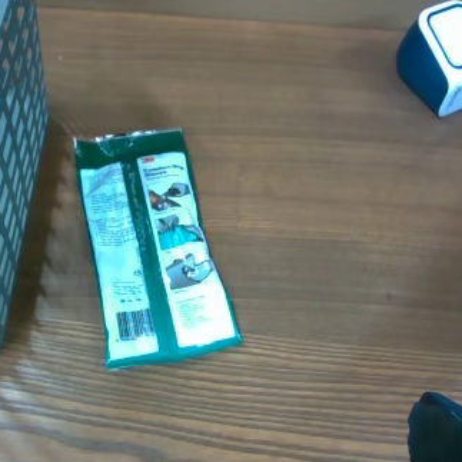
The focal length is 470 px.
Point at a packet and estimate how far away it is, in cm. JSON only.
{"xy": [165, 302], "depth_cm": 48.3}
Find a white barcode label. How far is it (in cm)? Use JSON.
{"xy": [133, 321], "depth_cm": 47.2}
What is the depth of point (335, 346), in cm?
48.3
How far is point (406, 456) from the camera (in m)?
0.44
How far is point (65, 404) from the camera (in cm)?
45.0
